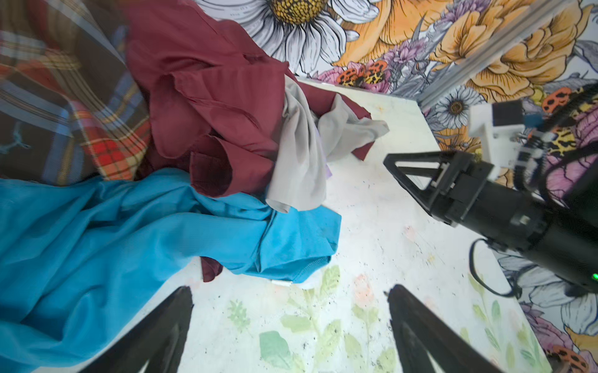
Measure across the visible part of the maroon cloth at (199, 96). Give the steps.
Real size ≈ 15.4 cm
Endpoints: (149, 100), (283, 91)
Size in the image = √((283 − 149)² + (100 − 91)²) = 134 px
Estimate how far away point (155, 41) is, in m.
0.22
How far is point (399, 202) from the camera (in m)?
0.47
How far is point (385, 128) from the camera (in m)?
0.48
